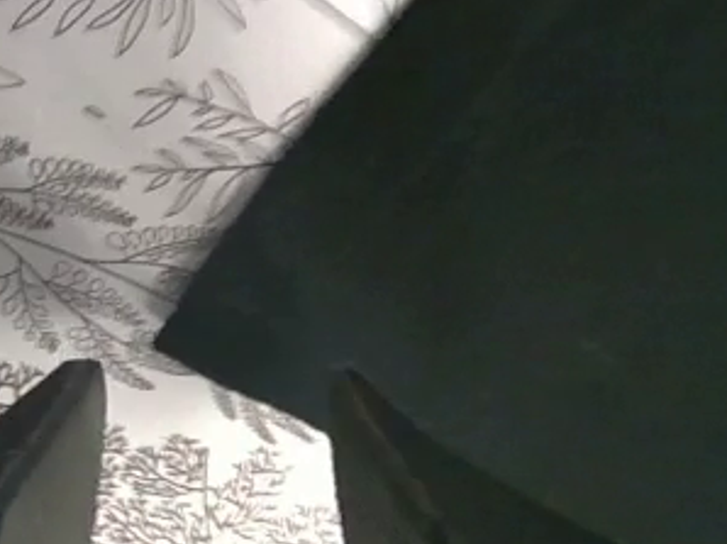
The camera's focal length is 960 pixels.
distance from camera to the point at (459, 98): 6.0 inches.
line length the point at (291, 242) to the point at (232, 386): 1.2 inches.
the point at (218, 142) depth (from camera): 5.8 inches.
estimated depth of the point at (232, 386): 6.6 inches.
